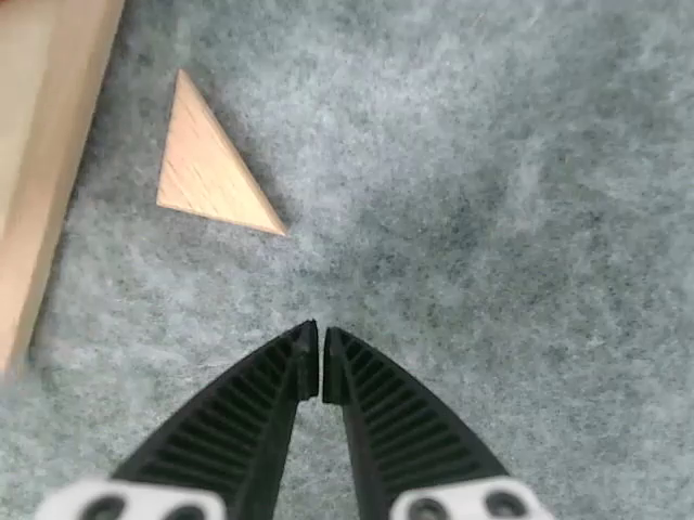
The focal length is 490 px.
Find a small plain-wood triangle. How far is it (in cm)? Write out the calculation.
Position in the image: (211, 167)
Edges: (156, 200), (236, 149)
Size in pixels = √((236 − 156)² + (200 − 149)²) = 95 px
Real size ≈ 2.5 cm
Depth = focal length × real size ÷ size in pixels = 490 × 2.5 ÷ 95 = 12.9 cm
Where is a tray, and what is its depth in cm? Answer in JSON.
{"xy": [45, 142], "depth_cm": 12.4}
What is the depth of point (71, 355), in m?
0.141
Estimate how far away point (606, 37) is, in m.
0.128
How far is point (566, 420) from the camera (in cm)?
14.7
